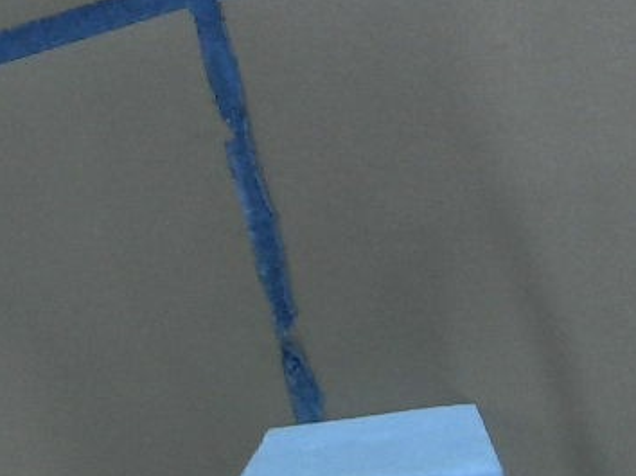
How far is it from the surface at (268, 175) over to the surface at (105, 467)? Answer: ~3.9 inches.
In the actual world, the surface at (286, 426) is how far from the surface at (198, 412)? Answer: ~1.1 inches.
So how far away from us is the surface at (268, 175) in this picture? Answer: ~9.7 inches.
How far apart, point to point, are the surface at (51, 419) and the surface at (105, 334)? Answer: ~1.2 inches.
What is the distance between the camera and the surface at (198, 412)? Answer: ~9.9 inches.
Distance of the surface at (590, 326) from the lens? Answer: ~9.3 inches.
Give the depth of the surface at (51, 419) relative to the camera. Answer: ~10.1 inches.
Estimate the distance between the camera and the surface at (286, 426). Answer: ~9.4 inches.
